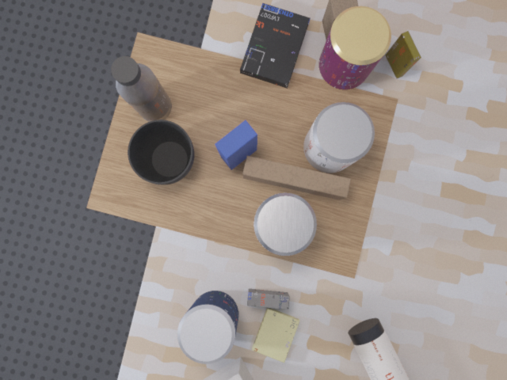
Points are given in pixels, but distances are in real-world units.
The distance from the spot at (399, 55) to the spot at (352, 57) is 10.8 centimeters.
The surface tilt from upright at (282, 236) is 90 degrees.
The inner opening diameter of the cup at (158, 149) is 7.9 centimeters.
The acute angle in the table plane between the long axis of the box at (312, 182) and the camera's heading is 76 degrees.
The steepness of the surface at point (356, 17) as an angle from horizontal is 0 degrees.
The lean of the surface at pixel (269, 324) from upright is 90 degrees.
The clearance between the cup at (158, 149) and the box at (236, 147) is 3.2 centimeters.
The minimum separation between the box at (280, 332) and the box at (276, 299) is 0.5 centimeters.
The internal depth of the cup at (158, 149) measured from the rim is 6.6 centimeters.
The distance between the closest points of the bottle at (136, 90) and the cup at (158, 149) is 1.5 centimeters.
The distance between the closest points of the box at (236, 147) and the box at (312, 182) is 0.4 centimeters.
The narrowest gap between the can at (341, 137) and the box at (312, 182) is 0.8 centimeters.
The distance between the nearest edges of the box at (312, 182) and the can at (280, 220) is 1.5 centimeters.
